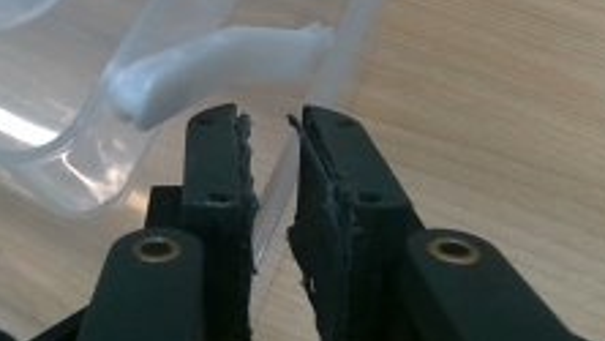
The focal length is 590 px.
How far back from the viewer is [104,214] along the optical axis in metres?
0.210

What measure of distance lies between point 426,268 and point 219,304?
28mm

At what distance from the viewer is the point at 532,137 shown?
22.7cm

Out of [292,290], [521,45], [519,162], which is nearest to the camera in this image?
[292,290]

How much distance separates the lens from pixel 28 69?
230 millimetres

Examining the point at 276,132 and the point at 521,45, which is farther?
the point at 521,45

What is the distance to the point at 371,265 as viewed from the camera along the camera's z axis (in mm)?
78

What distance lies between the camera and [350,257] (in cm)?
7.7

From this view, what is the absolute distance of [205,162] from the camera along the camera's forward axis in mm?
87

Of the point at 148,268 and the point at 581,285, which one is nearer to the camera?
the point at 148,268

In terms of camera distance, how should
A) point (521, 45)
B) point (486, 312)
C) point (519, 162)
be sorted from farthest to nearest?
point (521, 45), point (519, 162), point (486, 312)

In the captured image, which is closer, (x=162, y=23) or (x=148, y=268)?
(x=148, y=268)

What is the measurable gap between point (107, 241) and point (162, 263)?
0.488 ft

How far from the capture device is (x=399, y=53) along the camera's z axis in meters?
0.241

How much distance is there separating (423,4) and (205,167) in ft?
0.626

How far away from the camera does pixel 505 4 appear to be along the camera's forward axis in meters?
0.251

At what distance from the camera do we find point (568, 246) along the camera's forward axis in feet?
0.693

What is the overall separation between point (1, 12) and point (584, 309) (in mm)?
248

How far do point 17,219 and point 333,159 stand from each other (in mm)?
163

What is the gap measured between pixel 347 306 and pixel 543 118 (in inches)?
6.91

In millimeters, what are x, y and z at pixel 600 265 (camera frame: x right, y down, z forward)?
(94, 30, 209)

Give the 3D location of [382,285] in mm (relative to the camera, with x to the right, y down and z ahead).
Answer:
(10, 14, 79)

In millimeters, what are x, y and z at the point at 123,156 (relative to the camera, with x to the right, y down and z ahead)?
(-67, -5, 214)
